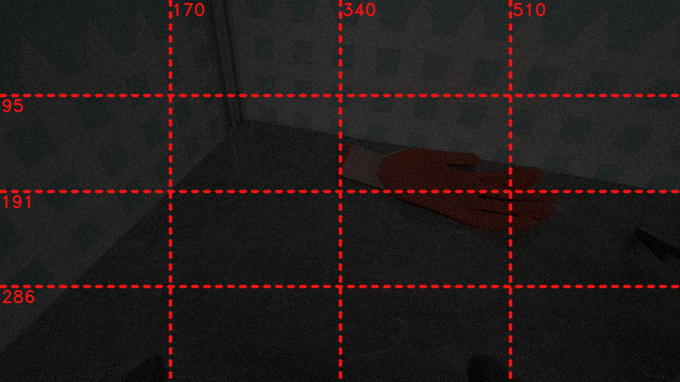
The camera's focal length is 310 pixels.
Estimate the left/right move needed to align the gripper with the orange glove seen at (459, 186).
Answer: 157 millimeters to the right.
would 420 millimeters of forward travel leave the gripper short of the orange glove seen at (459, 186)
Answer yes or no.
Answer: No.
